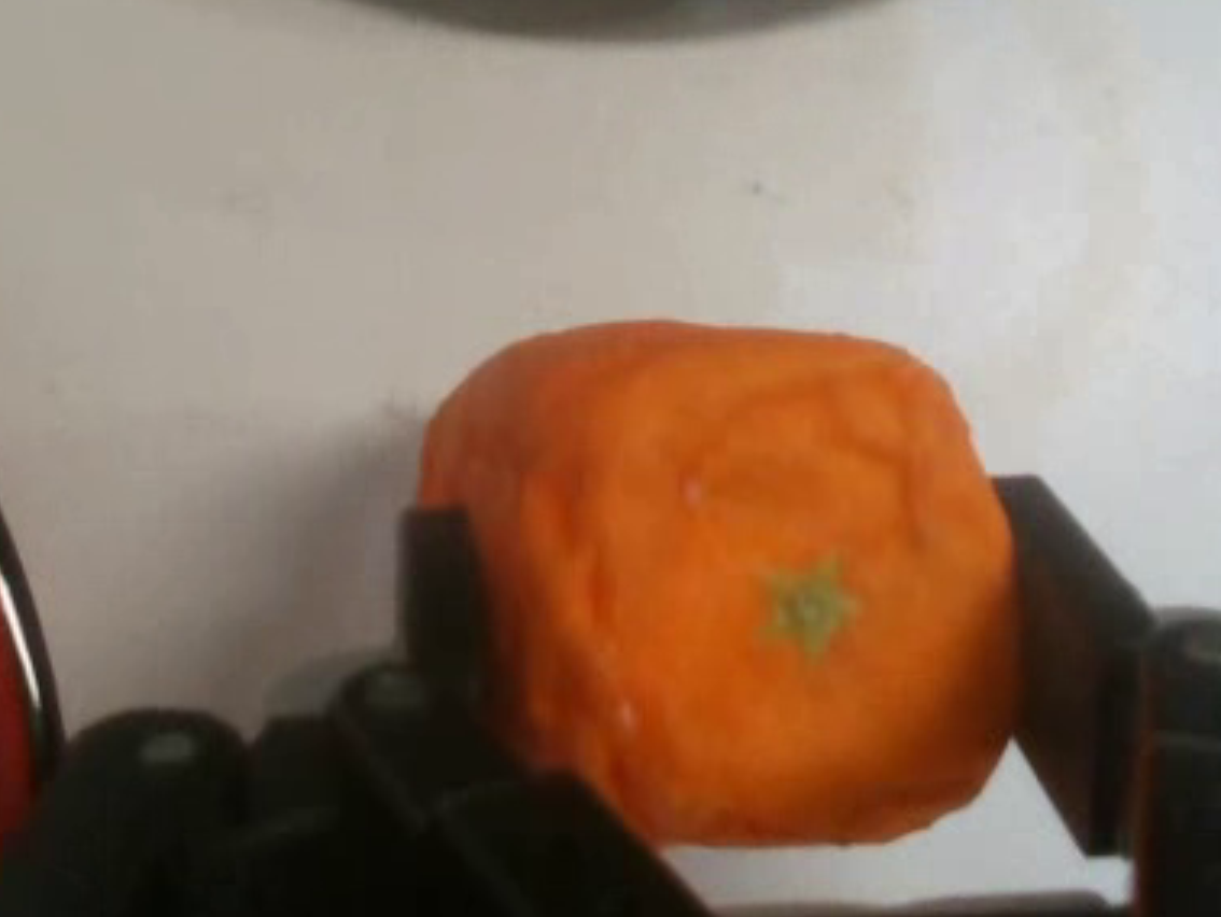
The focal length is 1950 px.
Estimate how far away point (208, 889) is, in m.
0.12
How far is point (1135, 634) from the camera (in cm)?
14.6
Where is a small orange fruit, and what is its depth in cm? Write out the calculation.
Position in the image: (738, 576)
Edges: (489, 586), (1012, 586)
Size in pixels = 1012 - 489 = 523 px
True size ≈ 4.4 cm
Distance from the camera = focal length × true size / size in pixels = 1950 × 4.4 / 523 = 16.4 cm
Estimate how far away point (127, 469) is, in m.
0.27
